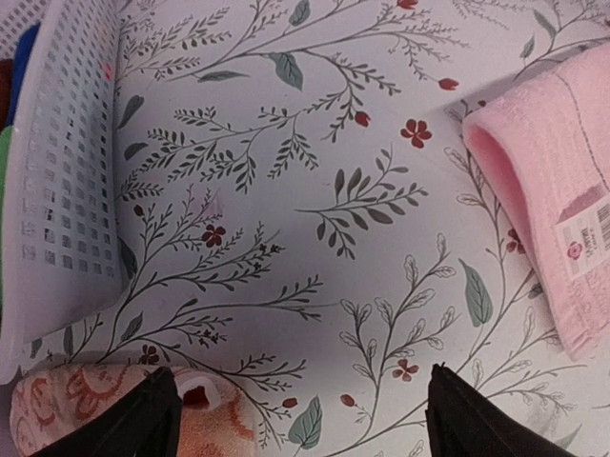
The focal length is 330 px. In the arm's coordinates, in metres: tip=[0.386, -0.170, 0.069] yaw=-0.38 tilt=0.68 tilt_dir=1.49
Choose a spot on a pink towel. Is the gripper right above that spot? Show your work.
Pink towel: pixel (562, 190)
Going straight down, the gripper lands at: (333, 351)
Gap right in the picture ≈ 0.122 m
Gap up in the picture ≈ 0.072 m
Picture right, in the arm's axes = (cos(yaw), sin(yaw)) = (cos(-0.38), sin(-0.38)) = (0.929, -0.371)
Picture up, in the arm's axes = (-sin(yaw), cos(yaw)) = (0.371, 0.929)
Move = gap right × picture right + gap up × picture up = 0.122 × (0.929, -0.371) + 0.072 × (0.371, 0.929) = (0.140, 0.022) m
Goal = tip + move = (0.386, -0.170) + (0.140, 0.022) = (0.526, -0.148) m
Distance to move = √(0.140² + 0.022²) = 0.142 m
Lined up (within 0.02 m)? 0.142 ≥ 0.02, so no
